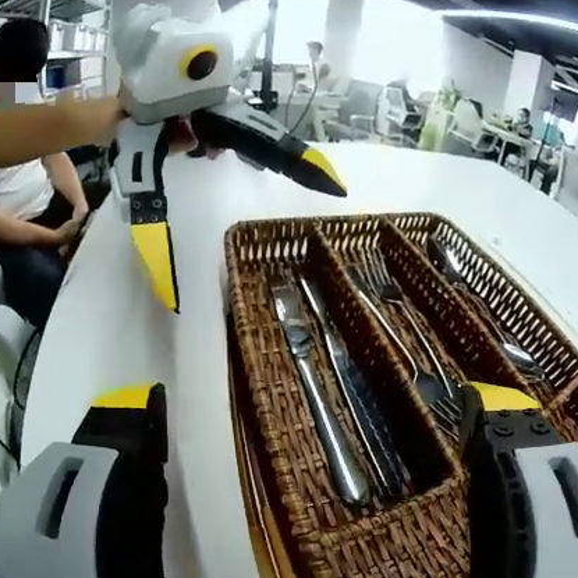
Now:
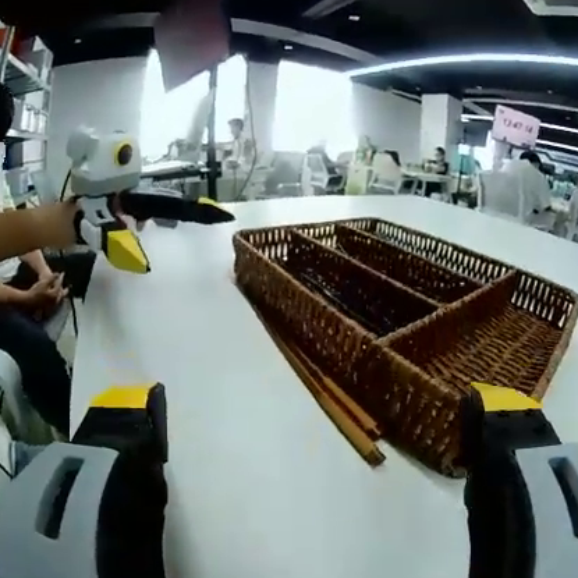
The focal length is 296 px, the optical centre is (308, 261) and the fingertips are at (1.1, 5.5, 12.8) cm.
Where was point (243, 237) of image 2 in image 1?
[241, 231]
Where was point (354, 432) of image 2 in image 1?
out of view
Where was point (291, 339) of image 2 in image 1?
[243, 408]
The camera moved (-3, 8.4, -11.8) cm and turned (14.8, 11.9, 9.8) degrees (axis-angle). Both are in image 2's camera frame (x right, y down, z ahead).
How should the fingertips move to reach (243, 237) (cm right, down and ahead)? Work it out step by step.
In image 1: (241, 231)
Lens distortion: small
Without the rotation = (241, 231) rotated by (-14.8, -11.9, -9.8) degrees = (173, 327)
Shift in y = 327 - 237 = 90 px
Pixels from centre = 327 - 261 = 66 px
Depth = (focal length · move down - pixels from centre · move ahead) / shift = (296 · 8.4 - 66 · (-11.8)) / 90 = (2486.4 - (-778.8)) / 90 = 3265.2 / 90 = 36.3 cm
Right of the camera ≈ -8.1 cm
Down from the camera ≈ -3.1 cm
Offset = (right, down, depth) - fingertips = (-8.1, -3.1, 36.3) - (1.1, 5.5, 12.8) = (-9.2, -8.6, 23.5) cm
Is that point where the fingertips would close? no
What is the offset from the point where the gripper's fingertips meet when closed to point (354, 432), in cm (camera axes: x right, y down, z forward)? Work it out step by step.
In image 1: out of view, so can't triangulate
Depth by eye ≈ 15.2 cm
Right of the camera ≈ 2.7 cm
Down from the camera ≈ 10.1 cm
Offset = (right, down, depth) - fingertips = (2.7, 10.1, 15.2) - (1.1, 5.5, 12.8) = (1.6, 4.6, 2.4) cm
Is that point where the fingertips would close? no
